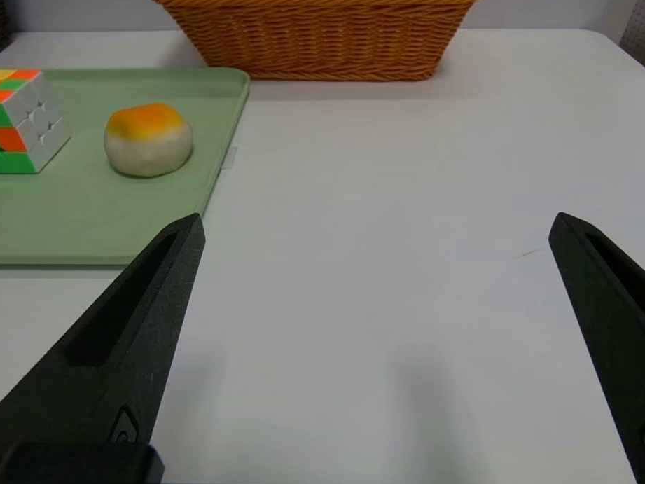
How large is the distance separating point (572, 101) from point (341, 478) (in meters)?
0.398

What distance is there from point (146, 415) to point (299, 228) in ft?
0.695

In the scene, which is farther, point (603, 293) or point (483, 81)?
point (483, 81)

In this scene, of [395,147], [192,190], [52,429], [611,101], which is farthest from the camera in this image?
[611,101]

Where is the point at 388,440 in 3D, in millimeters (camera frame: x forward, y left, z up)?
(188, -27, -83)

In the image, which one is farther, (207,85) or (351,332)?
(207,85)

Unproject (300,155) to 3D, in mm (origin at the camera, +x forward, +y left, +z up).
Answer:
(355, 17, 67)

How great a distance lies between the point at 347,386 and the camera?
20.7 centimetres

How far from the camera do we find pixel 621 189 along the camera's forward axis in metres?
0.313

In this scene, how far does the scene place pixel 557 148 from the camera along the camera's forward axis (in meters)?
0.356

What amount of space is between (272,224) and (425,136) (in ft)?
0.520

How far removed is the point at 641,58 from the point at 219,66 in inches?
34.49

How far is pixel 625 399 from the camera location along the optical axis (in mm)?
82

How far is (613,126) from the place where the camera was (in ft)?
1.250

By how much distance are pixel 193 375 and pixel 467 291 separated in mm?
148

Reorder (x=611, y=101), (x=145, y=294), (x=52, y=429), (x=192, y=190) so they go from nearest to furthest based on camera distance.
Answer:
1. (x=52, y=429)
2. (x=145, y=294)
3. (x=192, y=190)
4. (x=611, y=101)

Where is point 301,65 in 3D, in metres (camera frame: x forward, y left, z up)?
(0.445, 0.021, 0.172)

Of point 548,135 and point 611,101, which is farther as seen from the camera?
point 611,101

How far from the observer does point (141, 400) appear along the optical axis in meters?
0.081

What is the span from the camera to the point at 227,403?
7.98 inches

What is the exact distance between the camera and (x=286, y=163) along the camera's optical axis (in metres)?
0.347

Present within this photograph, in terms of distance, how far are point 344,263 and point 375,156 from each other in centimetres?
11.9

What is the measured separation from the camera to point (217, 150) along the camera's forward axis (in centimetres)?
35.8
